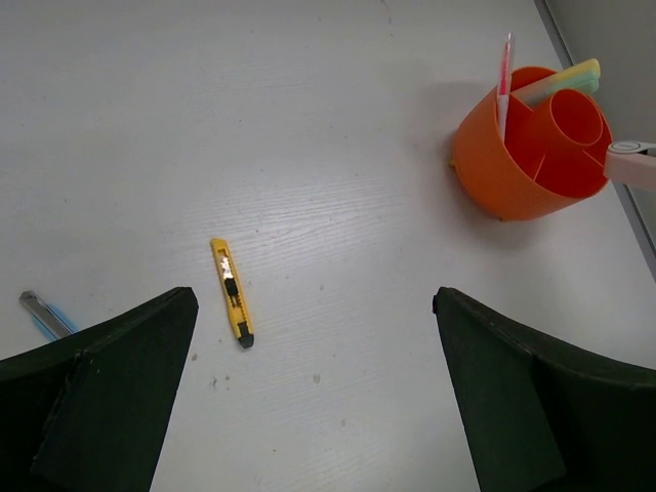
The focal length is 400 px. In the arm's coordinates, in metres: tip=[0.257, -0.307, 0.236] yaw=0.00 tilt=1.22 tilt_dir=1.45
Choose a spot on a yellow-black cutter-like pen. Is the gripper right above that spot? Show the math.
Yellow-black cutter-like pen: pixel (238, 312)
Spot straight below the gripper: (251, 344)
Error right in the image ≈ -0.013 m
Error up in the image ≈ 0.028 m
Image right, in the arm's axes = (cos(yaw), sin(yaw)) = (cos(0.00), sin(0.00)) = (1.000, 0.000)
Image up, in the arm's axes = (-sin(yaw), cos(yaw)) = (0.000, 1.000)
Move = error right · image right + error up · image up = -0.013 · (1.000, 0.000) + 0.028 · (0.000, 1.000) = (-0.013, 0.028) m
New position = tip + move = (0.257, -0.307) + (-0.013, 0.028) = (0.244, -0.279) m
Distance to move = √((-0.013)² + 0.028²) = 0.031 m
Lined up (within 0.02 m)? 0.031 ≥ 0.02, so no
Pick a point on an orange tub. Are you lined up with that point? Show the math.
Orange tub: pixel (547, 168)
Spot straight below the gripper: (251, 344)
Error right in the image ≈ 0.285 m
Error up in the image ≈ 0.175 m
Image right, in the arm's axes = (cos(yaw), sin(yaw)) = (cos(0.00), sin(0.00)) = (1.000, 0.000)
Image up, in the arm's axes = (-sin(yaw), cos(yaw)) = (0.000, 1.000)
Move = error right · image right + error up · image up = 0.285 · (1.000, 0.000) + 0.175 · (0.000, 1.000) = (0.285, 0.175) m
New position = tip + move = (0.257, -0.307) + (0.285, 0.175) = (0.542, -0.132) m
Distance to move = √(0.285² + 0.175²) = 0.334 m
Lined up (within 0.02 m)? 0.334 ≥ 0.02, so no
